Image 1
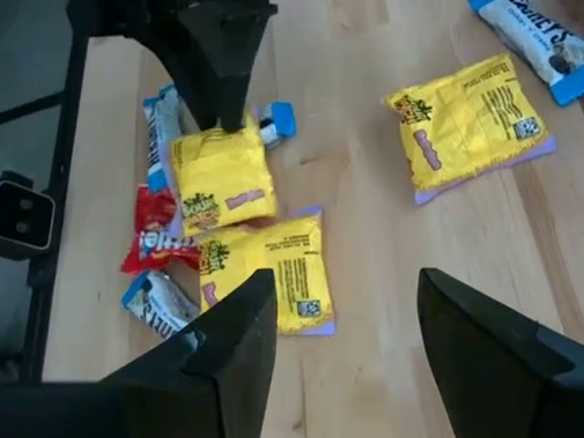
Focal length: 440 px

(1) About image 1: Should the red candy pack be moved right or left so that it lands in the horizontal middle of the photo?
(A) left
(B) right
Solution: B
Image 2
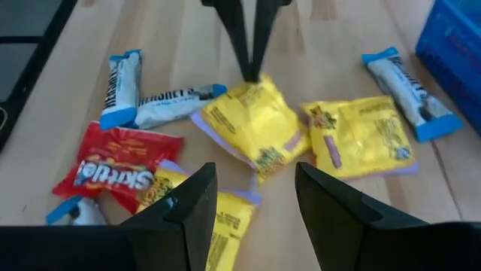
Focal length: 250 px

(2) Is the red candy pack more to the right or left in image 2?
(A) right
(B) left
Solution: B
